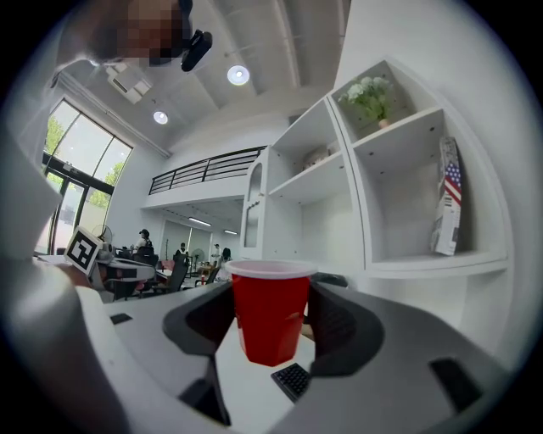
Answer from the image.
Q: What's the depth to pixel (x=218, y=153)?
[a] 0.6 m
[b] 1.0 m
[c] 1.8 m
[d] 3.2 m
A: [d] 3.2 m
Q: Quick one: depth of pixel (x=209, y=117)?
[a] 3.7 m
[b] 8.8 m
[c] 5.7 m
[d] 13.7 m
A: [a] 3.7 m
Q: What's the camera's distance to pixel (x=180, y=159)?
[a] 5.5 m
[b] 3.7 m
A: [b] 3.7 m
Q: Is pixel (x=305, y=168) more in the foreground than pixel (x=243, y=122)?
[a] Yes
[b] No
A: [a] Yes
Q: Does the gap between the lens and pixel (x=293, y=101) exceed 1 m?
[a] No
[b] Yes
A: [b] Yes
Q: Along the viewing direction, how far away is pixel (x=183, y=158)?
[a] 1.8 m
[b] 3.6 m
A: [b] 3.6 m
